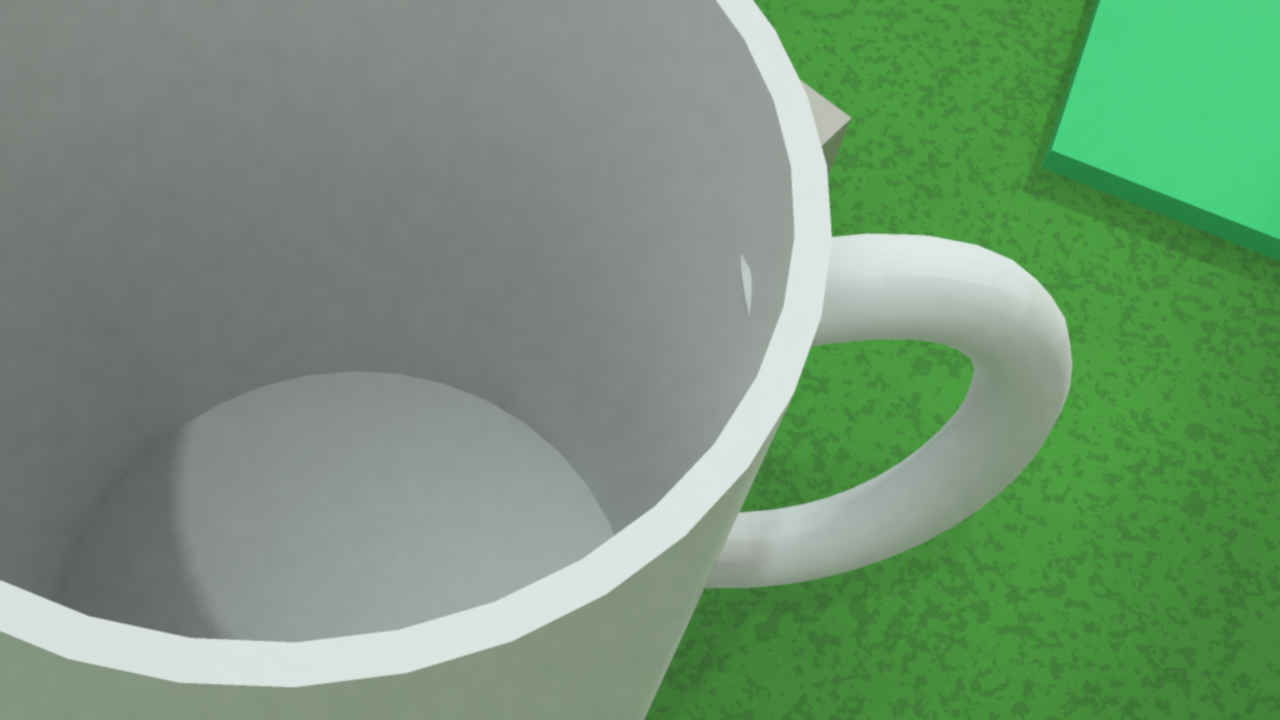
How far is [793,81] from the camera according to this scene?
0.131 m

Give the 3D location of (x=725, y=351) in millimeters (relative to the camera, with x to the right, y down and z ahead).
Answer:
(8, -1, 153)

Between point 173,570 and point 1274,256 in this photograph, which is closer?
point 173,570

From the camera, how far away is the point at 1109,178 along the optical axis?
26.7 centimetres

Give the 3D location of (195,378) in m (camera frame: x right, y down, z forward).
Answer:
(-0.062, 0.003, 0.215)

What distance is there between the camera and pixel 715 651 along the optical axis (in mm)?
221

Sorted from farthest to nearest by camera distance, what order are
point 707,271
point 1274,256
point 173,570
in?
point 1274,256 > point 173,570 > point 707,271

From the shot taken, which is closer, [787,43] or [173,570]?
[173,570]

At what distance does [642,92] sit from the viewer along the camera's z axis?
15.3 cm

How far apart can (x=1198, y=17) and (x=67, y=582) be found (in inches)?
8.54

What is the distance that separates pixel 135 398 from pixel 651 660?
0.314 ft

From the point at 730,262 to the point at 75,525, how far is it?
108 mm

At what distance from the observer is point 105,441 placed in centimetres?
20.6

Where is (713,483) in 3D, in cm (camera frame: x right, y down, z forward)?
(0.5, 0.9, 11.2)

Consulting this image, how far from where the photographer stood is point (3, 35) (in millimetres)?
142

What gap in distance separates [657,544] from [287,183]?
96 mm

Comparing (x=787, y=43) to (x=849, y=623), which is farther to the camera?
(x=787, y=43)

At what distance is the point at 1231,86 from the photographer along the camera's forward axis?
0.279 metres

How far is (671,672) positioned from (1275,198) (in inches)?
5.37

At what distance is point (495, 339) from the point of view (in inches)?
8.44

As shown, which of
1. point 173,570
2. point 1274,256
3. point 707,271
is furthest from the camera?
point 1274,256

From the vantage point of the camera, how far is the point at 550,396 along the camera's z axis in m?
0.217

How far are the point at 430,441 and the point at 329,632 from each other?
0.032 m
